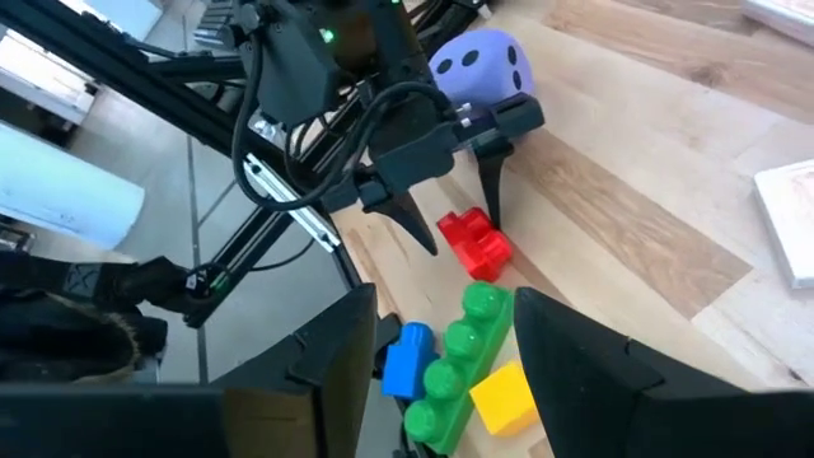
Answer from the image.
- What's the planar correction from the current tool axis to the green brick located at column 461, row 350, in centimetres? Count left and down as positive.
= -2.8, +12.7
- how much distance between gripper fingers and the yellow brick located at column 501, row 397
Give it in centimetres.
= 18.7
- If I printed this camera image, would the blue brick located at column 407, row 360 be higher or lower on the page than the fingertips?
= lower
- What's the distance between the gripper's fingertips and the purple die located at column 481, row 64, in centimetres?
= 26.5
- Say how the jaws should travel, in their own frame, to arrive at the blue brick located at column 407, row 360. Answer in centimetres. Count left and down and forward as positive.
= +1.0, +15.2, +17.0
